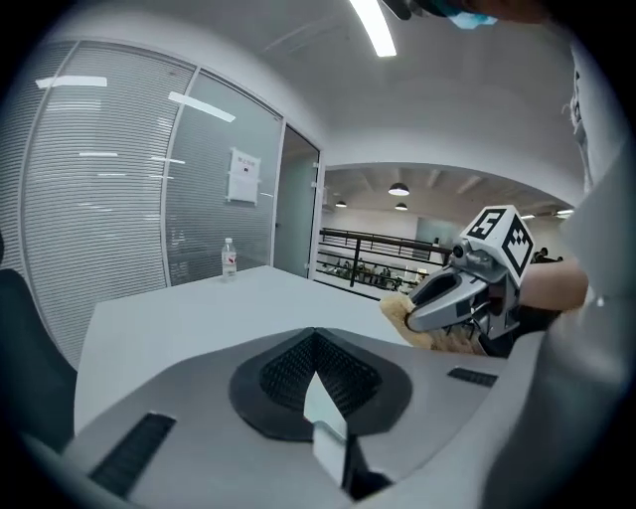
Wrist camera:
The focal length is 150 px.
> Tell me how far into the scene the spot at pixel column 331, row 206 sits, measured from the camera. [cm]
About 380.7 centimeters.
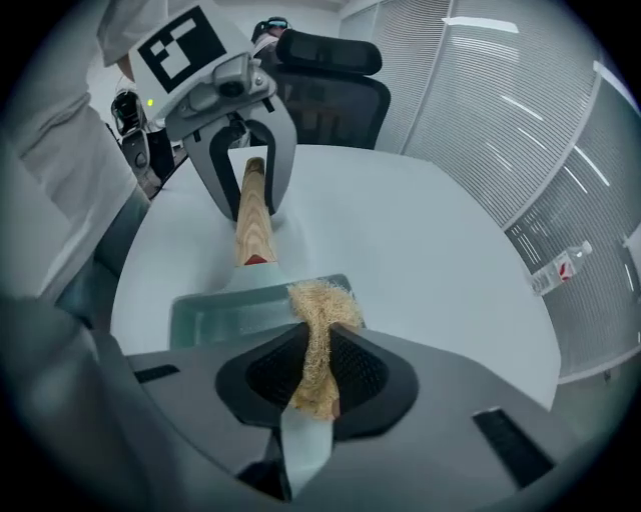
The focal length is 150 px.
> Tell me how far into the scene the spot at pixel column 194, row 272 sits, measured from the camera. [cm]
About 14.1 centimeters.
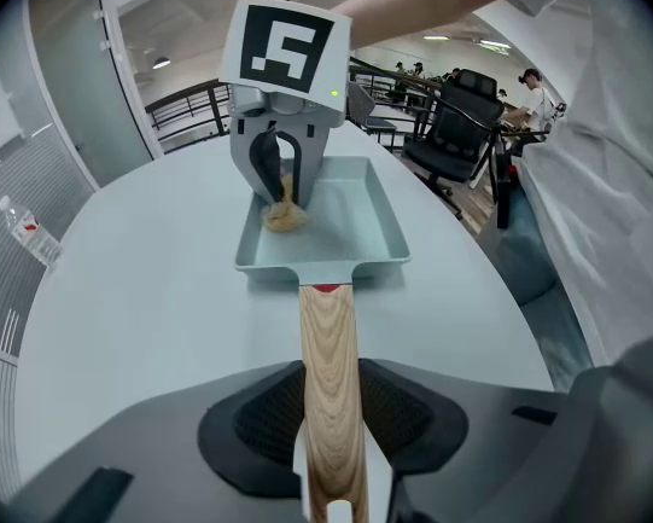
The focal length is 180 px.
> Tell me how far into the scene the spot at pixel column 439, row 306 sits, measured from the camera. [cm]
About 16.3 centimeters.
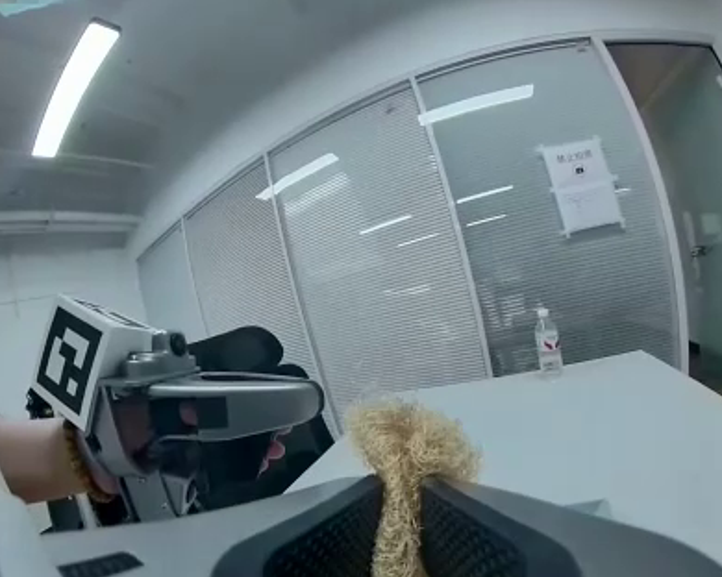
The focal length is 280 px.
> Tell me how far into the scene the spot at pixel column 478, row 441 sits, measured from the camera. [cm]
About 48.2 centimeters.
